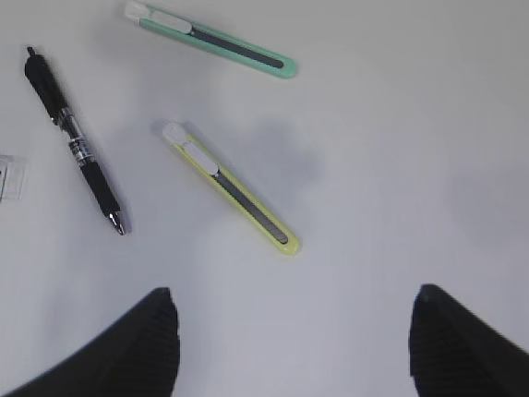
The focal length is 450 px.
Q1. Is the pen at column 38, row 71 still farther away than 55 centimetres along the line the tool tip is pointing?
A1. no

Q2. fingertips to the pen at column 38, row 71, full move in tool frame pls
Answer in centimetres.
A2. left by 17.1 centimetres, then up by 2.6 centimetres, then forward by 22.9 centimetres

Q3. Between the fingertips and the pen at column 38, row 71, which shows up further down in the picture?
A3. the fingertips

